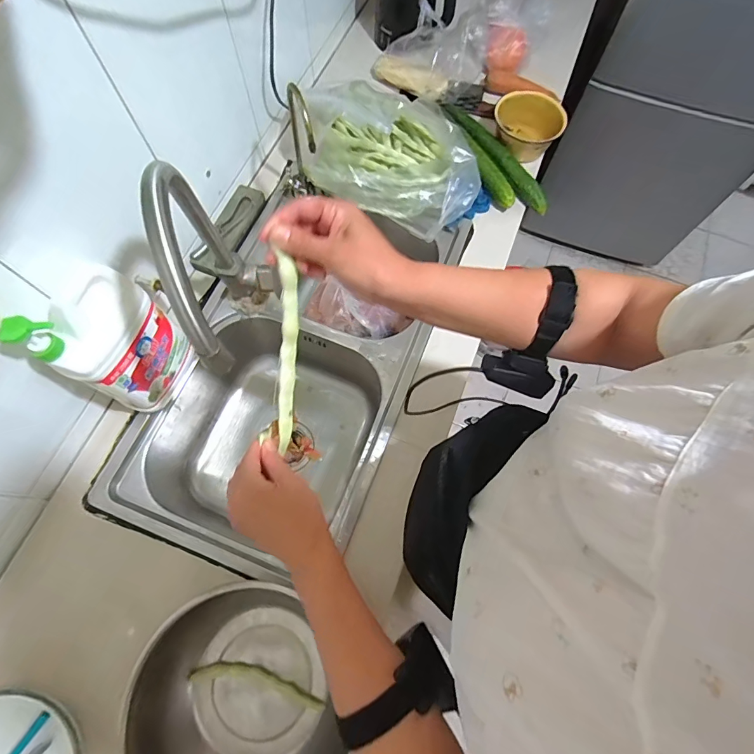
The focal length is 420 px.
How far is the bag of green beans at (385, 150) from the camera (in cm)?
83.3
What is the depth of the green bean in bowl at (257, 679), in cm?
57.8
